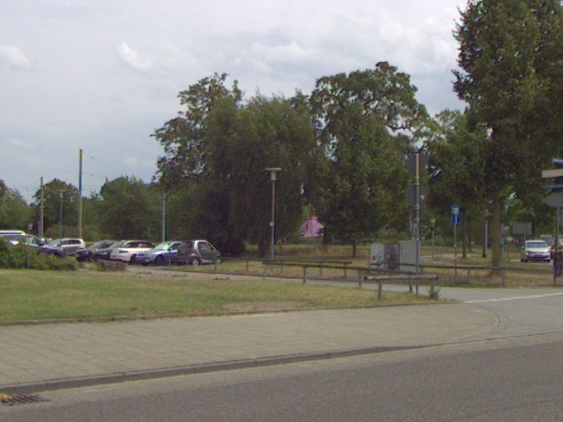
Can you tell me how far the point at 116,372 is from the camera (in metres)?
8.96

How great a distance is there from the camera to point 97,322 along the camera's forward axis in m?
12.7

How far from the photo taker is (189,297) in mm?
15997

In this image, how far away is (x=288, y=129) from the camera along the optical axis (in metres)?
50.9

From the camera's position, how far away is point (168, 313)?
14.2 meters

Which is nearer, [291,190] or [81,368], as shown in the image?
[81,368]

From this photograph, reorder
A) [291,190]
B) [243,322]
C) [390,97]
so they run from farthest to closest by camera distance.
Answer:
[390,97] → [291,190] → [243,322]

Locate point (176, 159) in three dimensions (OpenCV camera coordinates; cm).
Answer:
(-807, -371, 5908)

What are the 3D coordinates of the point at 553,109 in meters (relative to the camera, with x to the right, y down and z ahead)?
(10.16, -3.66, 31.29)

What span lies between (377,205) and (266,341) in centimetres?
3844

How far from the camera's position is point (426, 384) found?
345 inches

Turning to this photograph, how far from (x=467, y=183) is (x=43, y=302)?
21.3 m

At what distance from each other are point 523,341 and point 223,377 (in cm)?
566

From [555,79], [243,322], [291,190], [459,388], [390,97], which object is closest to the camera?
[459,388]

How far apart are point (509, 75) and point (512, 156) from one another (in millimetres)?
3209

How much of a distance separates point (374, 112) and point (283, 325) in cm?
4421

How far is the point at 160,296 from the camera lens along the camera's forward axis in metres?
16.0

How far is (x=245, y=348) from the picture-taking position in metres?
10.8

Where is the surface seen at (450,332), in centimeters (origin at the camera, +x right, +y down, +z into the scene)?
(282, 199, 1369)

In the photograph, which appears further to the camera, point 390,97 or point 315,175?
point 390,97

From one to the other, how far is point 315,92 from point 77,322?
46.9 meters

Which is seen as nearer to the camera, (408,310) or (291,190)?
(408,310)

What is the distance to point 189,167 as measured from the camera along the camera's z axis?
60.4 metres
